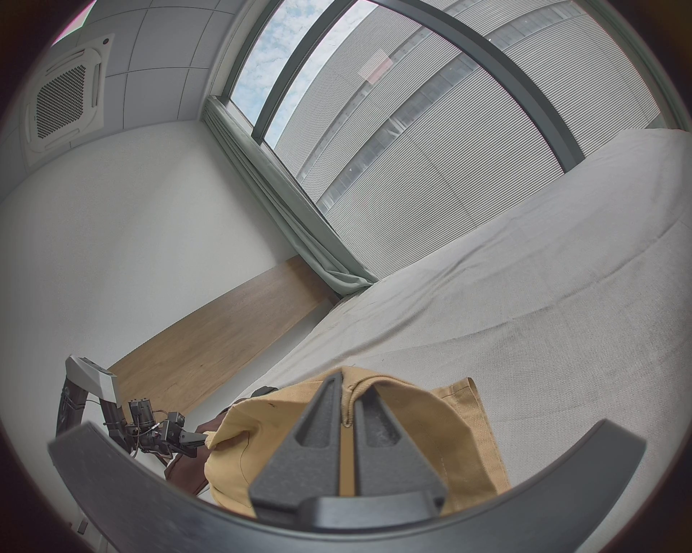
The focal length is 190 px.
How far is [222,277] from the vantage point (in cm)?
101.2

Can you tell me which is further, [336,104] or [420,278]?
[336,104]

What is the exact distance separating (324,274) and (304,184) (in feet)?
2.227

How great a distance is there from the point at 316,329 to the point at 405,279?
558 millimetres

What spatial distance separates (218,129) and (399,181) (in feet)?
5.667

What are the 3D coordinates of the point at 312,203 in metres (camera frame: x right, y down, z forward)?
(-0.229, -0.511, 1.245)

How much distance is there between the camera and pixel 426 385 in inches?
8.93

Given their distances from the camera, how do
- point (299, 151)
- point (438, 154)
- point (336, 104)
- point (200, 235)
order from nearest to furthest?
1. point (438, 154)
2. point (336, 104)
3. point (200, 235)
4. point (299, 151)

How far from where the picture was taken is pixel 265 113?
115.7cm

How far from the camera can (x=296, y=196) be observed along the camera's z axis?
1165mm

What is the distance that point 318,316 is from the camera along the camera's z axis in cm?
123.7

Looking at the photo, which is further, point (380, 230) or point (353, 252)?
point (353, 252)

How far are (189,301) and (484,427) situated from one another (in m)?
1.228

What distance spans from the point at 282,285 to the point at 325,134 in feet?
3.381

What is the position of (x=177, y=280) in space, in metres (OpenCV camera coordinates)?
(-0.956, 0.019, 0.840)

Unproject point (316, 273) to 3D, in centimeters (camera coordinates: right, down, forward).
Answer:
(-21.4, -2.9, 137.7)

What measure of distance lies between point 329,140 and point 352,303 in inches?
40.65

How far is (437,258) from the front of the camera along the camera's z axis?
2.412 feet

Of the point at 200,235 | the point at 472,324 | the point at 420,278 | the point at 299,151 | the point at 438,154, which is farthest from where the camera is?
the point at 299,151

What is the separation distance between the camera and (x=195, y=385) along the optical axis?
0.653 metres

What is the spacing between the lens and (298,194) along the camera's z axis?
3.849 feet

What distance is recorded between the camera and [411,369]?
0.279 meters

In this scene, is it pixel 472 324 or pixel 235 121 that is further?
pixel 235 121
